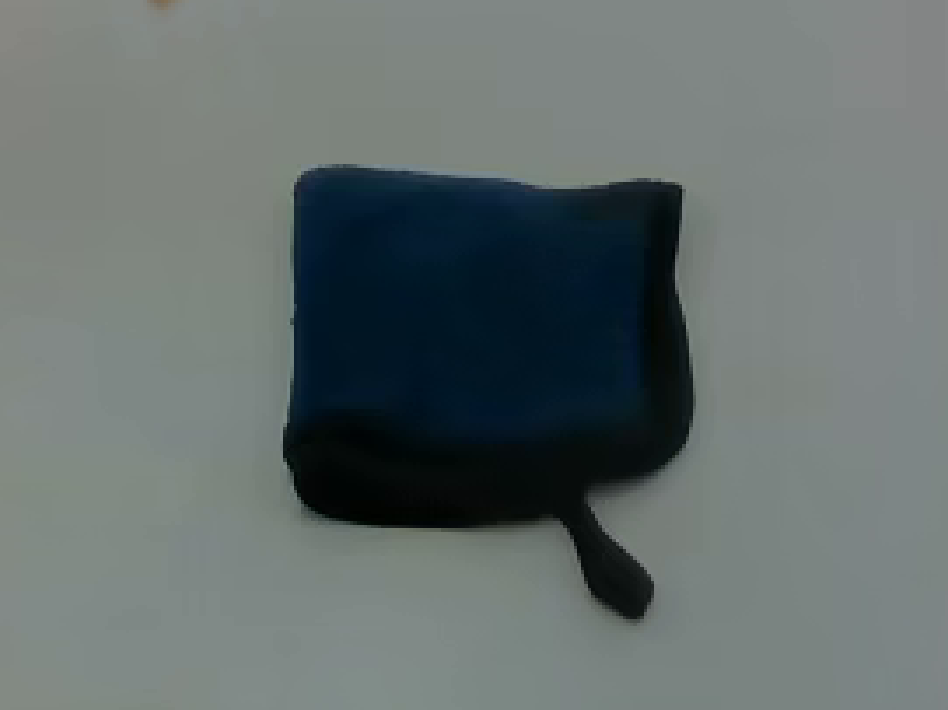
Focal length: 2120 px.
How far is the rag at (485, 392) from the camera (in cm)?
57.9
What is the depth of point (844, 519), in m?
0.568
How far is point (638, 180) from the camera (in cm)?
62.0
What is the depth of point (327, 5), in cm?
68.4
